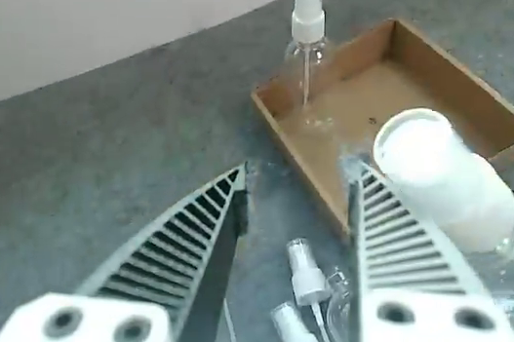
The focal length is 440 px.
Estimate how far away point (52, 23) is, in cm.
45.6
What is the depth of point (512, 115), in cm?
31.8
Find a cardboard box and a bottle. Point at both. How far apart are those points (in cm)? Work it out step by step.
Cardboard box: at (391, 71), depth: about 41.3 cm
Bottle: at (309, 53), depth: about 32.2 cm
Offset in the image plane: about 8.7 cm
Depth offset = 41.3 - 32.2 = 9.1 cm
Distance = sqrt(offset in the image plane^2 + depth offset^2) = sqrt(8.7^2 + 9.1^2) = 12.6 cm
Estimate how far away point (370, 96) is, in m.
0.40
